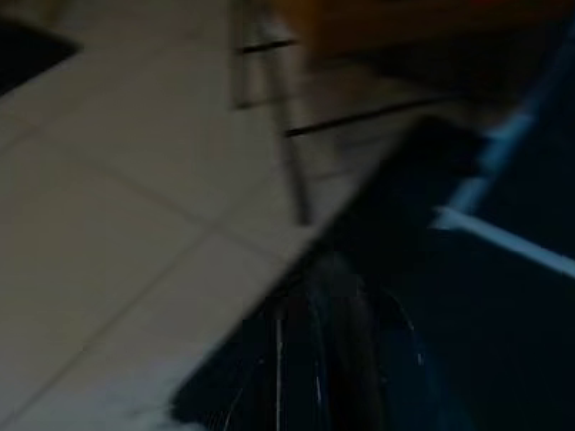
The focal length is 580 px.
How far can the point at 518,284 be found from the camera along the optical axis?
1.005m

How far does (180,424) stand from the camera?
2.805 ft

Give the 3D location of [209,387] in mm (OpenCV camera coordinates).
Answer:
(-121, 266, 893)

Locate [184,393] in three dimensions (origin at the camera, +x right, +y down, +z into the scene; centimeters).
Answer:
(-15.8, 27.3, 88.9)

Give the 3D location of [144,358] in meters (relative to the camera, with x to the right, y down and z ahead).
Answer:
(-0.232, 0.234, 0.943)

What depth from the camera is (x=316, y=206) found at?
1154 mm

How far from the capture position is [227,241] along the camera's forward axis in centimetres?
111.5

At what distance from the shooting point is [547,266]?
3.387 ft

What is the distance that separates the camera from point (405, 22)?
0.841m

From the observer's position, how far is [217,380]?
90.0cm

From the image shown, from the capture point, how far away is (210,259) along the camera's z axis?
1084mm

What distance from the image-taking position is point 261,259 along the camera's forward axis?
1072mm
